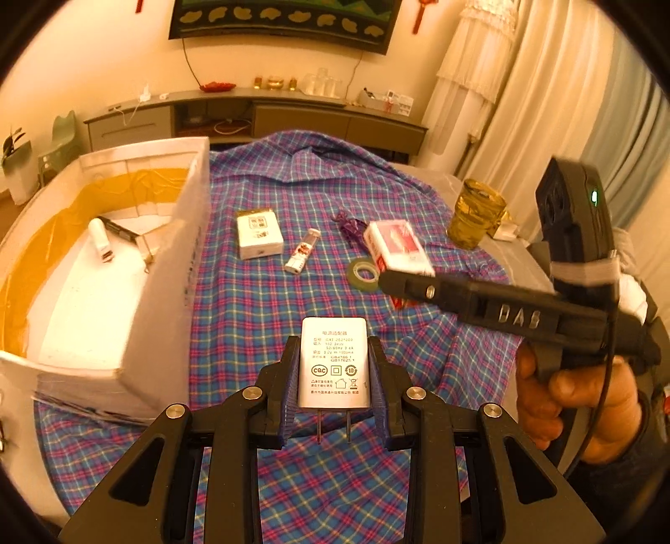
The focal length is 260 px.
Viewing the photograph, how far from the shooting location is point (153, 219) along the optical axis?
0.316m

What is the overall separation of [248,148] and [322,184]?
17.3 centimetres

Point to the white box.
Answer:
(126, 293)

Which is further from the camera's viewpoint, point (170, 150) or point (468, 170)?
point (468, 170)

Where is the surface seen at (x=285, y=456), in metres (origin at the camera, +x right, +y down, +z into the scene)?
(-0.032, 0.126, 0.148)

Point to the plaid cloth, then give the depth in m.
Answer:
(293,301), 0.276 m

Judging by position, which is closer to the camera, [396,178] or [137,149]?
[137,149]

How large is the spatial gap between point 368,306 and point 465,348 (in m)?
0.123

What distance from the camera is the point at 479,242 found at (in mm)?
421

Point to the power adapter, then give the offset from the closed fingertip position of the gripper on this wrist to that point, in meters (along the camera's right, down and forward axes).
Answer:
(334, 360), offset (0.002, 0.000, -0.025)

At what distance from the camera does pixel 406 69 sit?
55.35 inches

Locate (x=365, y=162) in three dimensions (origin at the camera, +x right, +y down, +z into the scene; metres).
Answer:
(0.076, -0.255, 0.527)

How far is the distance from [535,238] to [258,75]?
2.216m

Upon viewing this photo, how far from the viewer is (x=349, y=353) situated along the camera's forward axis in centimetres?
10.7

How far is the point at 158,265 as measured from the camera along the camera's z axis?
5.09 inches

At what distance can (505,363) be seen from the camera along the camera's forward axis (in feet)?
0.884

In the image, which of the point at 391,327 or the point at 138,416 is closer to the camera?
the point at 138,416

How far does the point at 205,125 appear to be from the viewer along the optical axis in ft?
4.093

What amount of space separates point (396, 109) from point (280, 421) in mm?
2026

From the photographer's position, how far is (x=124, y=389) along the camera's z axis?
84 mm
